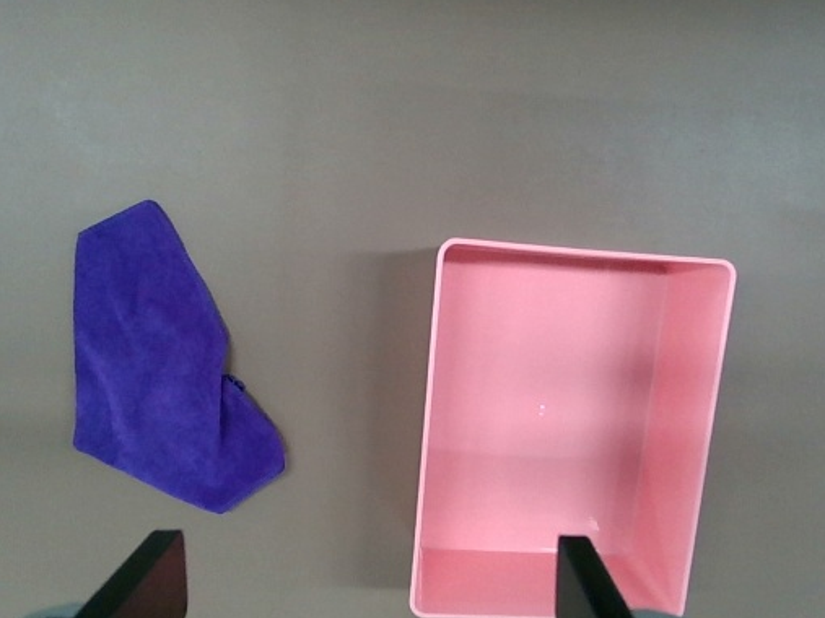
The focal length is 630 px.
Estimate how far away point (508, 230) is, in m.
0.58
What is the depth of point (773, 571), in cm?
64.7
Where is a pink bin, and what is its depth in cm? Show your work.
Pixel: (575, 360)
Edge pixels: (425, 426), (706, 449)
Span in pixels = sqrt((706 - 425)**2 + (449 - 426)**2) = 282 px
Physical span ~ 24.6 cm
Depth = focal length * physical span / span in pixels = 630 * 24.6 / 282 = 55.0 cm
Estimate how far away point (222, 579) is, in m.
0.62
